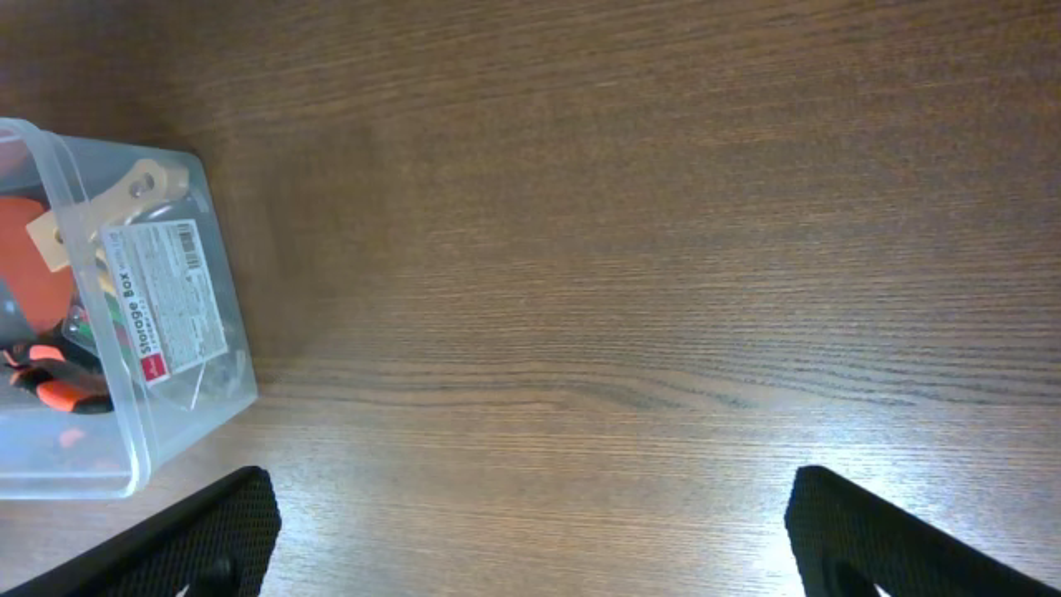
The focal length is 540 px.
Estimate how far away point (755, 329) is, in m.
0.274
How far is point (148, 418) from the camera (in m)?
0.264
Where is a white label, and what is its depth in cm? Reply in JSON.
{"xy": [156, 259], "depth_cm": 27.9}
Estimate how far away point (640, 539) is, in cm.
31.5
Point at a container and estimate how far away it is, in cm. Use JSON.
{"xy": [123, 337], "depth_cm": 25.4}
